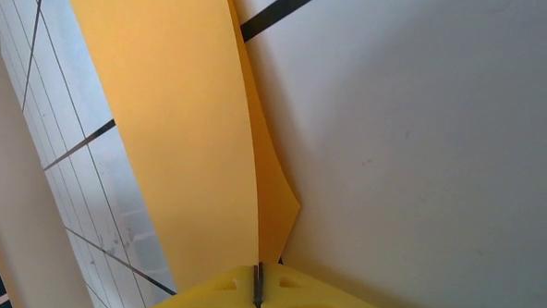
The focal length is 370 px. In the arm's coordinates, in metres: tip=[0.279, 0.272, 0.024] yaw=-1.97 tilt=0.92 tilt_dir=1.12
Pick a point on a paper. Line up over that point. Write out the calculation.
Paper: pixel (178, 92)
Spot straight below the gripper: (293, 265)
Offset right in the picture ≈ -0.050 m
Offset up in the picture ≈ 0.040 m
Picture right, in the arm's axes = (cos(yaw), sin(yaw)) = (cos(-1.97), sin(-1.97)) = (-0.389, -0.921)
Picture up, in the arm's axes = (-sin(yaw), cos(yaw)) = (0.921, -0.389)
Move = offset right × picture right + offset up × picture up = -0.050 × (-0.389, -0.921) + 0.040 × (0.921, -0.389) = (0.056, 0.030) m
New position = tip + move = (0.279, 0.272) + (0.056, 0.030) = (0.335, 0.302) m
Length of the move = √(0.056² + 0.030²) = 0.064 m
Lined up before the move (within 0.02 m)? 0.064 ≥ 0.02, so no
